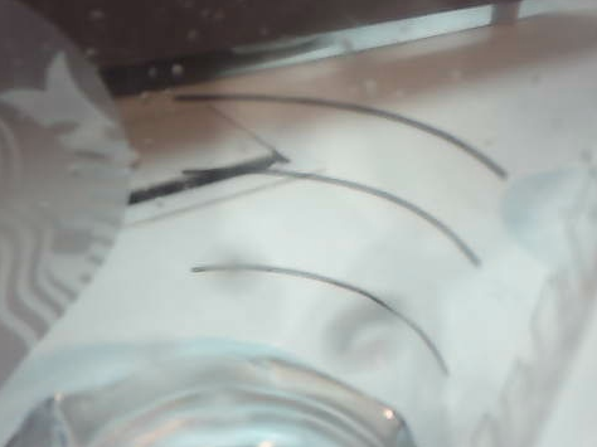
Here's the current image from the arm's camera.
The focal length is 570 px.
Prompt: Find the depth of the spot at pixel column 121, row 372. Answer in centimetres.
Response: approx. 16.7 cm

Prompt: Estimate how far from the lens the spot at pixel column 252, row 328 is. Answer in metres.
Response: approx. 0.186 m

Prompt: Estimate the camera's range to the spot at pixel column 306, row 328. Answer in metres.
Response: approx. 0.186 m

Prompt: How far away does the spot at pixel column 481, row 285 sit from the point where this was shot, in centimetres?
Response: approx. 20.5 cm

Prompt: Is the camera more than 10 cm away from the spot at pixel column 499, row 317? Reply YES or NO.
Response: YES

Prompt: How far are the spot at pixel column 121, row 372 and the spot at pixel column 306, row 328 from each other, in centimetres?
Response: approx. 5.9 cm

